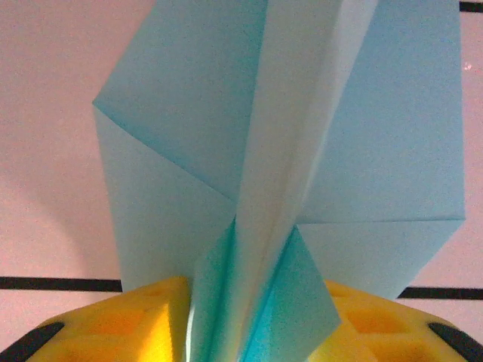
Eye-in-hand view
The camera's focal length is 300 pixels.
- Does the ray from the fingers go within 3 centimetres of the paper plane at (287, 151)? Reply YES or NO.
- NO
- How far in the gripper's pointing direction does the paper plane at (287, 151) lie beyond the fingertips (cm)?
- In the gripper's forward direction, the gap from the tips to the paper plane at (287, 151) measures 2.3 centimetres.
